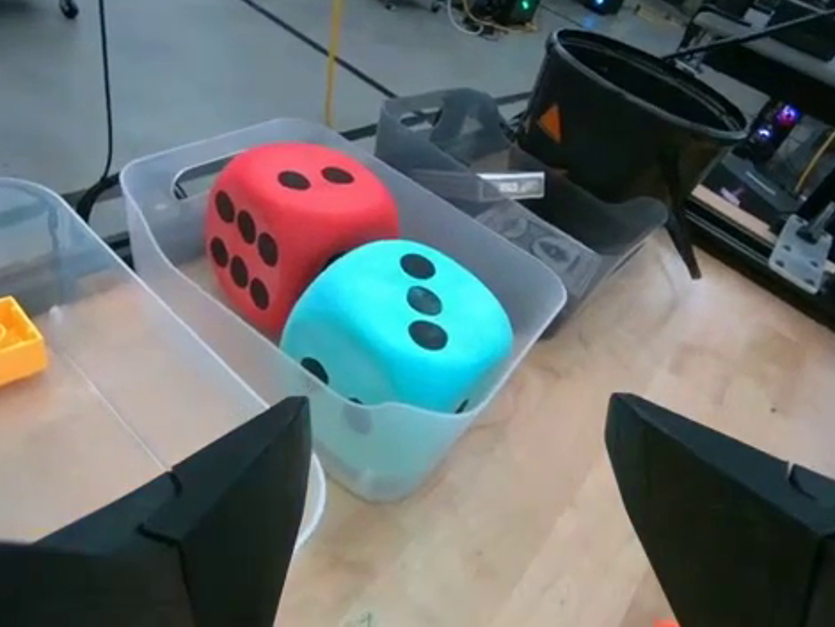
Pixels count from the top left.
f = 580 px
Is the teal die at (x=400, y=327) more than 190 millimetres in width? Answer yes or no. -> No.
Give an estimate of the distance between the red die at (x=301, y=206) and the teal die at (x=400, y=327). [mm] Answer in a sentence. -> The Euclidean distance from the red die at (x=301, y=206) to the teal die at (x=400, y=327) measures 83 millimetres.
